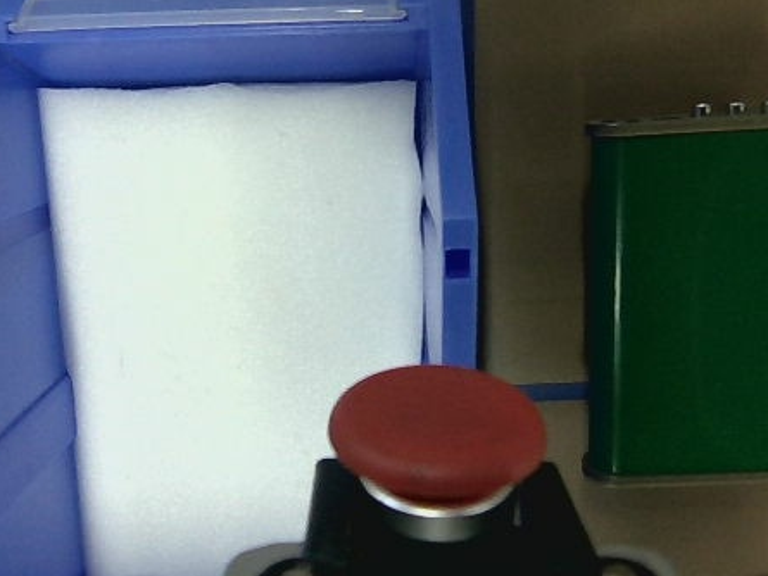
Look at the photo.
How far should the jaws open to grab the red button at (444, 437)? A rough figure will do. about 37 mm
